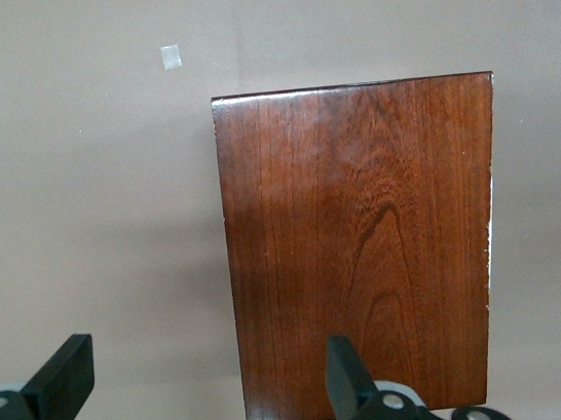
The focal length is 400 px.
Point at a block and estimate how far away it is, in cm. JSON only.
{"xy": [357, 185], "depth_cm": 37.2}
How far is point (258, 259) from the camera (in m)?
0.384
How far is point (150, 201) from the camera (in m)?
0.586
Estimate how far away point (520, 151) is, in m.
0.577
